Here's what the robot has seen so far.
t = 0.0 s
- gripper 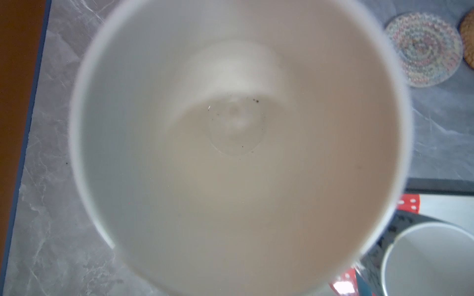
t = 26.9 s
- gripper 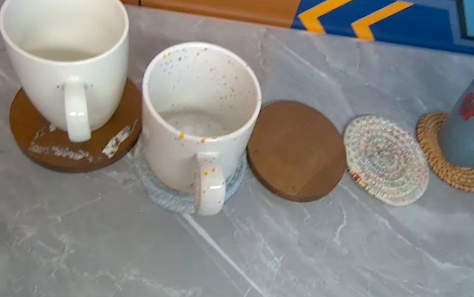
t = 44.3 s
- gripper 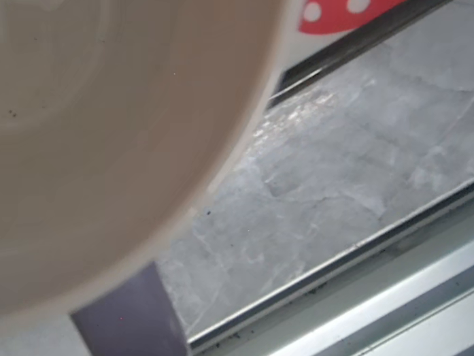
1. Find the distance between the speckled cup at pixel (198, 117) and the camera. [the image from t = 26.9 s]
approx. 39.9 centimeters
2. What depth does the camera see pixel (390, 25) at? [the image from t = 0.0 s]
approx. 24.6 centimeters
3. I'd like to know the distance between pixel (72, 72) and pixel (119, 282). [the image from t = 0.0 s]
approx. 35.3 centimeters
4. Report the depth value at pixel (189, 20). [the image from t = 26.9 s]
approx. 48.4 centimeters
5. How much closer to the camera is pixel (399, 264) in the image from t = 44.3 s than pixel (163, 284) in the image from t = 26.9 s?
13.4 centimeters
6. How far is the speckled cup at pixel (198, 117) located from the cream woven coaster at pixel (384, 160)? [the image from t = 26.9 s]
approx. 21.0 centimeters
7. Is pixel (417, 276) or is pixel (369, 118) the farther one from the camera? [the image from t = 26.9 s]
pixel (369, 118)
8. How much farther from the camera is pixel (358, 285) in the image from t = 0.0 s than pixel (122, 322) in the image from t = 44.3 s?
14.8 centimeters
